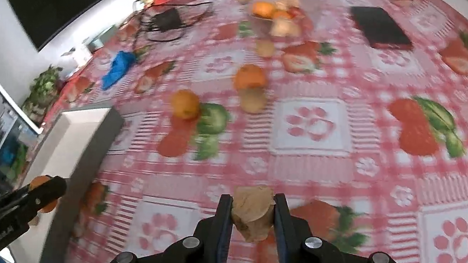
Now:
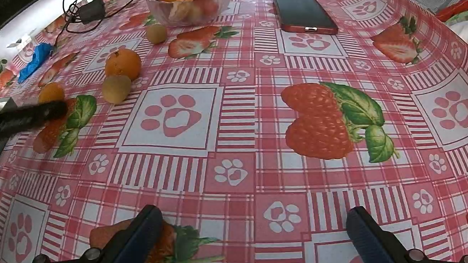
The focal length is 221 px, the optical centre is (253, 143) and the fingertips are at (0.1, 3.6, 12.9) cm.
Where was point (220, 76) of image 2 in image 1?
[338, 91]
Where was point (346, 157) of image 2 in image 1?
[434, 154]
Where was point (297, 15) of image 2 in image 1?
[379, 31]
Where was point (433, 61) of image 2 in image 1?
out of view
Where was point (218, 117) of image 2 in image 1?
[348, 125]
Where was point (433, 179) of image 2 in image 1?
out of view
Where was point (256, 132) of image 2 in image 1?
[376, 137]
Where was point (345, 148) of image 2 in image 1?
[433, 148]
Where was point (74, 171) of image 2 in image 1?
[225, 172]
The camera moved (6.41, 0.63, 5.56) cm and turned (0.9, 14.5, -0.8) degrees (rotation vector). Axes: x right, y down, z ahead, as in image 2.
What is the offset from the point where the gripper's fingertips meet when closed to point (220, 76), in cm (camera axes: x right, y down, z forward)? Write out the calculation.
Match in image 1: (338, 91)
Lens distortion: too large to triangulate
Depth by eye: about 18.7 cm
Right of the camera: about -2.9 cm
Down from the camera: about -5.9 cm
Offset = (right, down, depth) - fingertips = (-2.9, -5.9, 18.7) - (0.1, 3.6, 12.9) = (-3.0, -9.5, 5.8) cm
Between the fingers? no
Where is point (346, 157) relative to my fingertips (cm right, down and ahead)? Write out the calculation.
Match in image 1: (434, 154)
Lens distortion: too large to triangulate
Depth by eye: about 13.5 cm
Right of the camera: about 6.1 cm
Down from the camera: about 0.9 cm
Offset = (right, down, depth) - fingertips = (6.1, 0.9, 13.5) - (0.1, 3.6, 12.9) = (6.0, -2.7, 0.6) cm
Between the fingers? no
